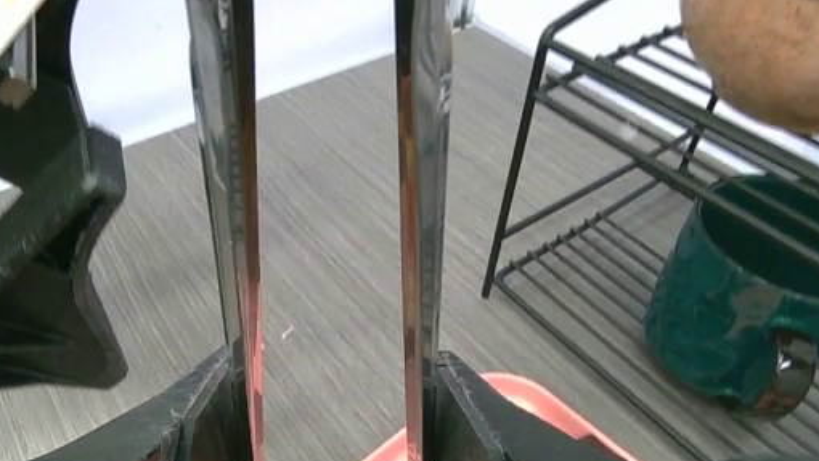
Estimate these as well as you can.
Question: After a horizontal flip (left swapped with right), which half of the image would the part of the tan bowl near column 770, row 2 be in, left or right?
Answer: left

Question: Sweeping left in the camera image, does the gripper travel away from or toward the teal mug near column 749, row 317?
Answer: away from

